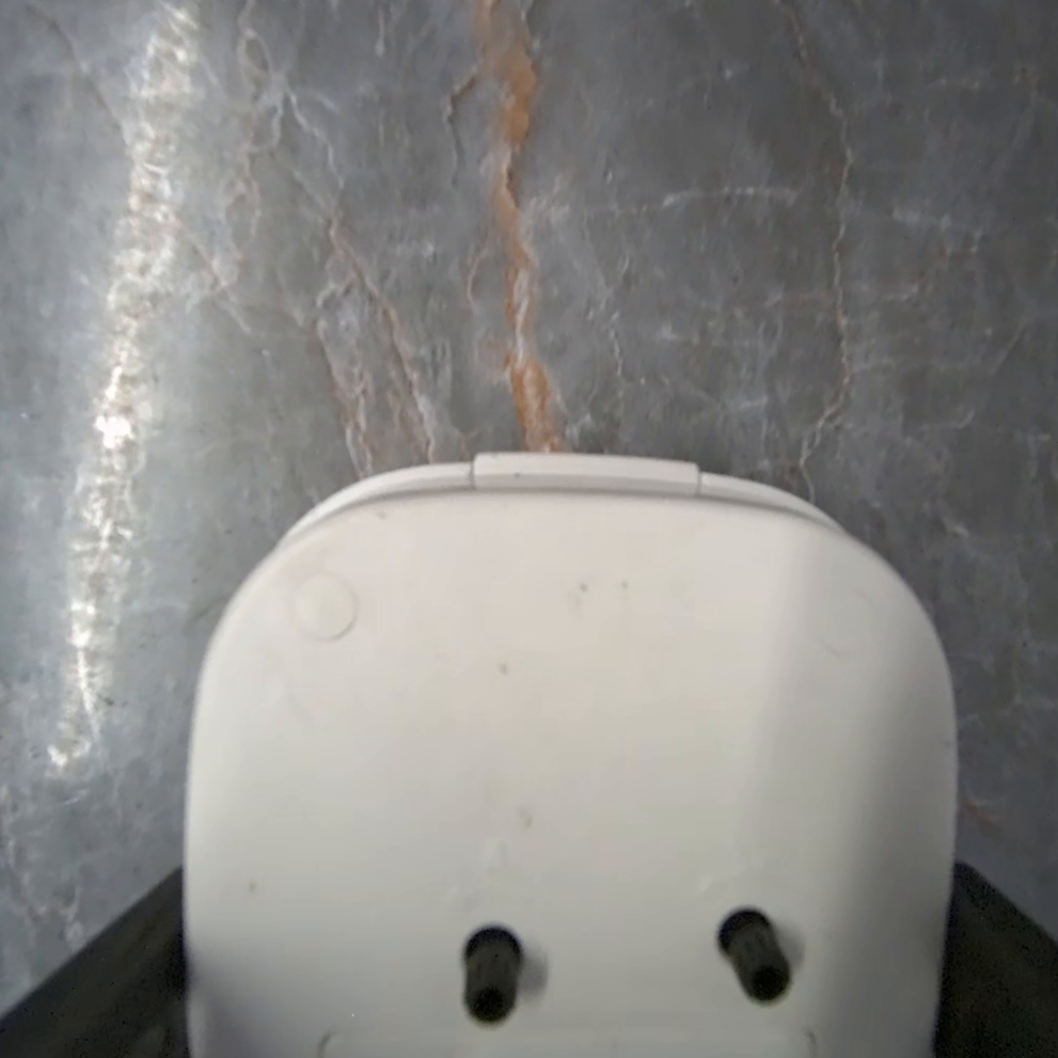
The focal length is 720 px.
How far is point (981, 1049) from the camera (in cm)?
8.2
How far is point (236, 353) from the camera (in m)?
0.11
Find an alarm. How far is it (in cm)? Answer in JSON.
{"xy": [565, 680], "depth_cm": 7.2}
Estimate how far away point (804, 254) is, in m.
0.12
